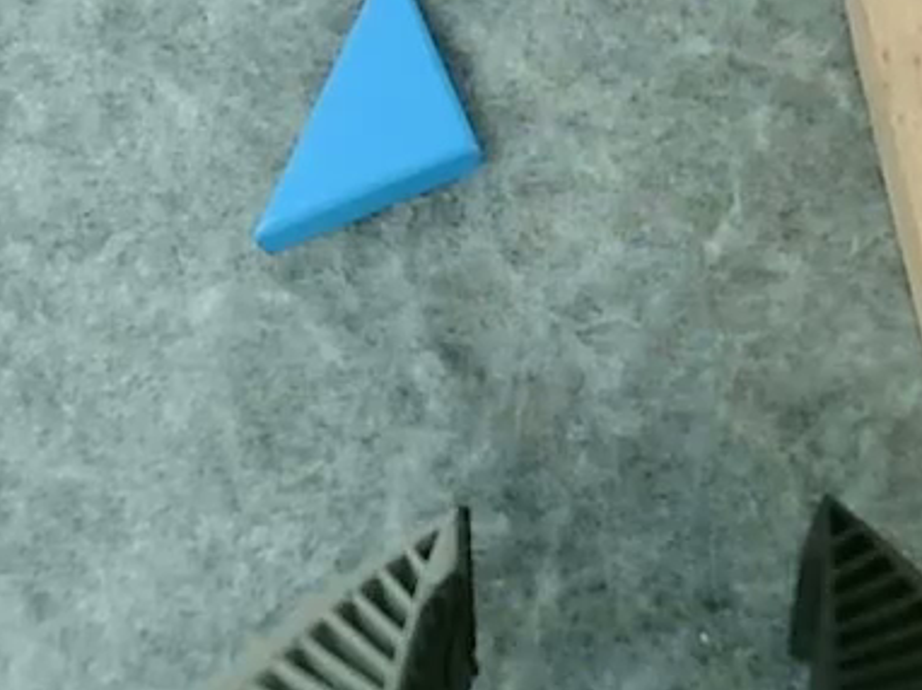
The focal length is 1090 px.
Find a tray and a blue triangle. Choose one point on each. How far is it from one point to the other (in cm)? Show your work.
Tray: pixel (920, 186), depth ≈ 14.5 cm
Blue triangle: pixel (372, 117), depth ≈ 15.3 cm
Gap in the image plane ≈ 7.4 cm
Depth gap = 15.3 - 14.5 = 0.8 cm
Straight-line distance = √(gap in the image plane² + depth gap²) = √(7.4² + 0.8²) = 7.4 cm
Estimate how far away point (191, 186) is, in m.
0.16
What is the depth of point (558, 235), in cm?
15.2
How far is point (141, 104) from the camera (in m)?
0.16
